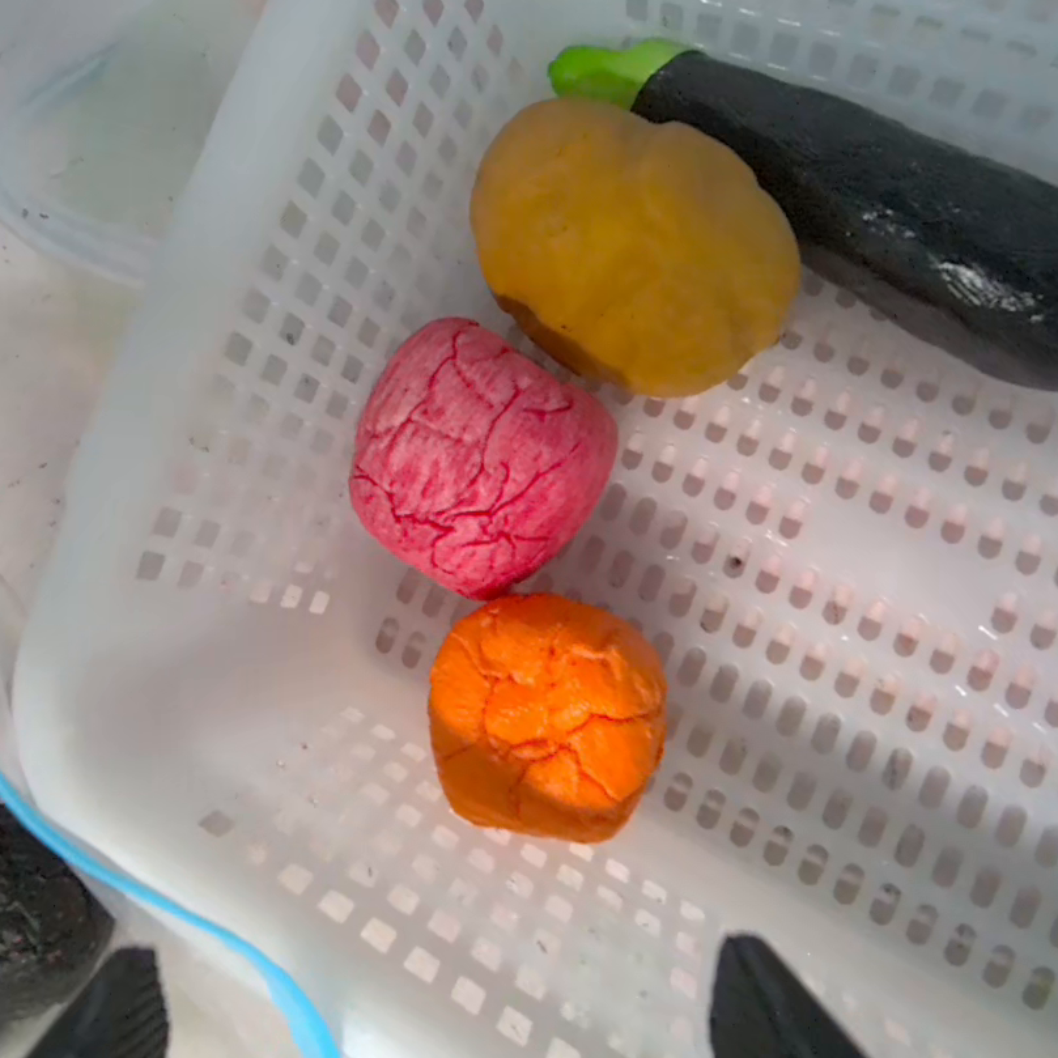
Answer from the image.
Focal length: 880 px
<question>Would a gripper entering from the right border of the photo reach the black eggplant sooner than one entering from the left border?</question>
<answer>Yes</answer>
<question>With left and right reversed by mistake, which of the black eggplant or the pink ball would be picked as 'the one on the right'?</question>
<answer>The pink ball</answer>
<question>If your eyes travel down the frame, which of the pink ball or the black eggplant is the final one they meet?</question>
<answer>The pink ball</answer>
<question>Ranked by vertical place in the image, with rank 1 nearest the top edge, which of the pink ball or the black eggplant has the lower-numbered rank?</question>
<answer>The black eggplant</answer>
